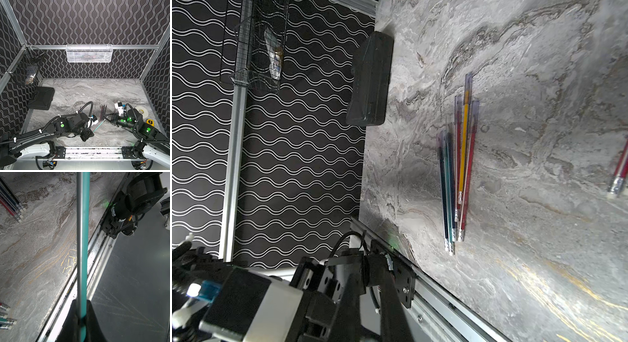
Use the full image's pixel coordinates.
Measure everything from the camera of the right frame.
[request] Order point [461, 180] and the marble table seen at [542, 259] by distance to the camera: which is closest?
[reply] the marble table seen at [542, 259]
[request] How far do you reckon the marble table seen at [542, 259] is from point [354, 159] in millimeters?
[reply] approximately 627 millimeters
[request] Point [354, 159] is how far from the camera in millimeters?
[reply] approximately 775 millimeters
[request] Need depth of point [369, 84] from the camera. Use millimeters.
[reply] approximately 572 millimeters
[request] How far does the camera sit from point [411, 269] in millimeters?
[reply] approximately 449 millimeters
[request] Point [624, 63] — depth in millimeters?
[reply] approximately 213 millimeters
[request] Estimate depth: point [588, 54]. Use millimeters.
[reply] approximately 234 millimeters
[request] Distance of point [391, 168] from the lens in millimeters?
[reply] approximately 559 millimeters
